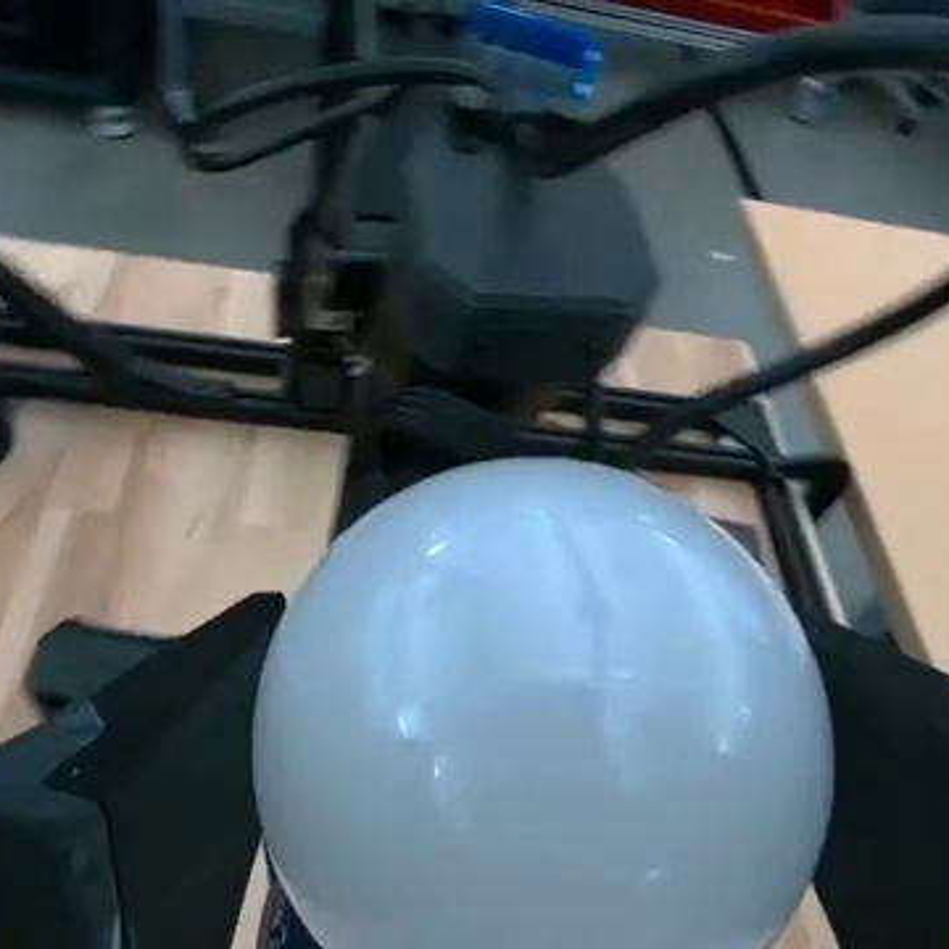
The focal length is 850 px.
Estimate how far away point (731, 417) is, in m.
0.70
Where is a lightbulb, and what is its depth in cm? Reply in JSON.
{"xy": [544, 747], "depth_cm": 7.5}
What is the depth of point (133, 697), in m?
0.07
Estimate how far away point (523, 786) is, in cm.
7.4
